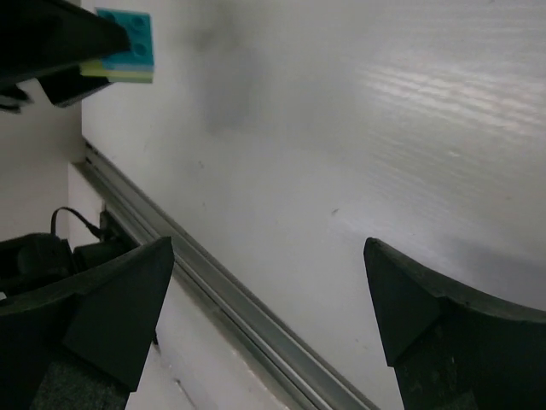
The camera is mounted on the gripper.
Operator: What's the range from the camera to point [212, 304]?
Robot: 357 mm.
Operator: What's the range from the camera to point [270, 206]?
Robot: 270 mm.
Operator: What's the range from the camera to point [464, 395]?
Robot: 72 mm.
